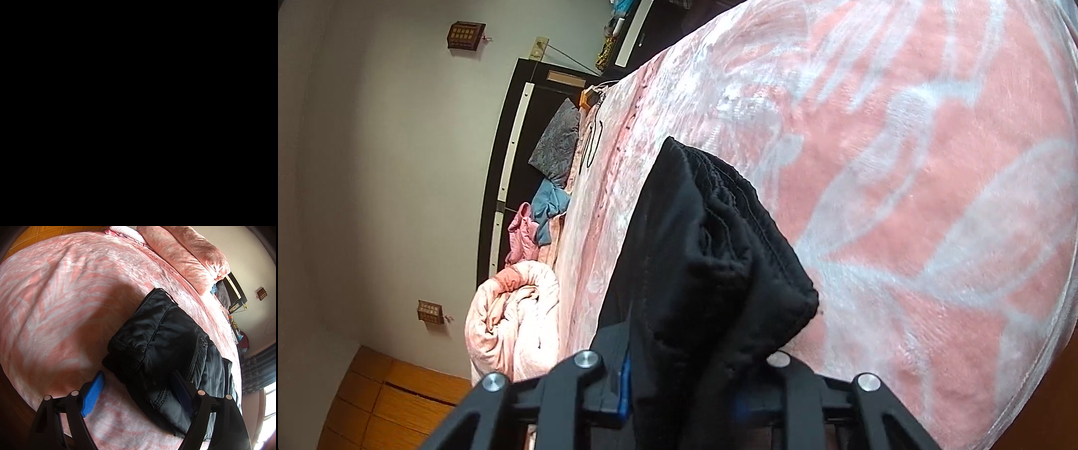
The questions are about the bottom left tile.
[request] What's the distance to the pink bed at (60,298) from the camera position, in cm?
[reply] 10.7 cm.
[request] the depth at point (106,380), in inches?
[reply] 4.1 in.
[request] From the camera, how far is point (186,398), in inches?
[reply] 2.8 in.
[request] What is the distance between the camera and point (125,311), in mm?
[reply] 156 mm.
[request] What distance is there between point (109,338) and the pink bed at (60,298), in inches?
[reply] 3.7 in.
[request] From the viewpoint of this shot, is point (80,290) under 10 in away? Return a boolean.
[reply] True
